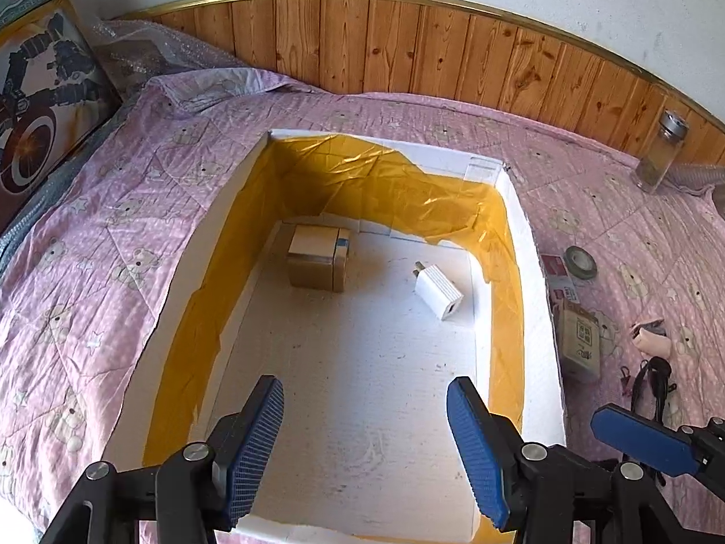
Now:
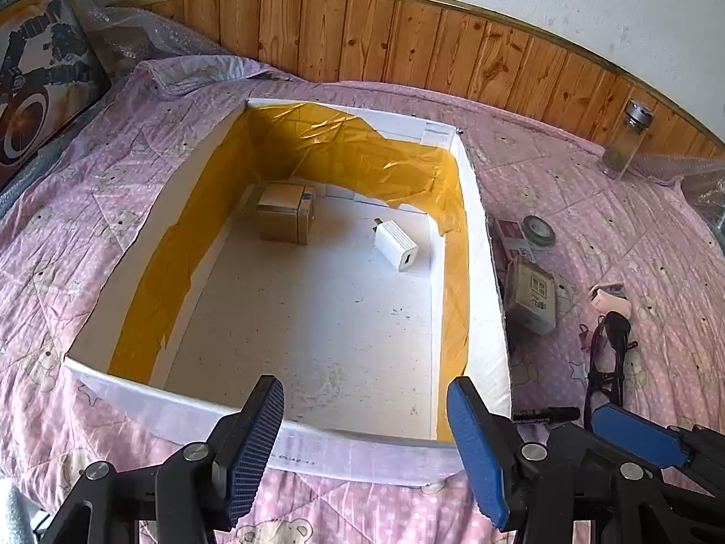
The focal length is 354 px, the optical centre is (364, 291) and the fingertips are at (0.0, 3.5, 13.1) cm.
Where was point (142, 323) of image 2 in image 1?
[174, 398]
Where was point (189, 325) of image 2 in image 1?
[219, 389]
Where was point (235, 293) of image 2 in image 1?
[268, 350]
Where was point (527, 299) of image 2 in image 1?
[574, 350]
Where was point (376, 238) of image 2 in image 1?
[417, 284]
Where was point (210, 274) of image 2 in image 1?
[240, 328]
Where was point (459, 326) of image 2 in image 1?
[509, 387]
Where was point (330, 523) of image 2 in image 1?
out of view
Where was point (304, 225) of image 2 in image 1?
[340, 273]
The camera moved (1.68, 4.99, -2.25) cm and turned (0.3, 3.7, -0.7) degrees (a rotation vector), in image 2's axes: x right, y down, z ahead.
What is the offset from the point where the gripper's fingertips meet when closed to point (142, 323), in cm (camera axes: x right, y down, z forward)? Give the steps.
Match in image 1: (174, 398)
Lens distortion: too large to triangulate
Depth ≈ 21.2 cm
Right of the camera ≈ -15.5 cm
Down from the camera ≈ 2.2 cm
From the fingertips = (right, down, depth) - fingertips = (-15.5, 2.2, 21.2) - (0.0, 3.5, 13.1) = (-15.5, -1.3, 8.1) cm
Between the fingers? no
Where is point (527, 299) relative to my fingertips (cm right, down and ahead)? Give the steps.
Match in image 1: (574, 350)
Lens distortion: too large to triangulate
Depth ≈ 31.5 cm
Right of the camera ≈ 15.7 cm
Down from the camera ≈ 0.8 cm
From the fingertips = (right, down, depth) - fingertips = (15.7, 0.8, 31.5) - (0.0, 3.5, 13.1) = (15.7, -2.7, 18.4) cm
Between the fingers? no
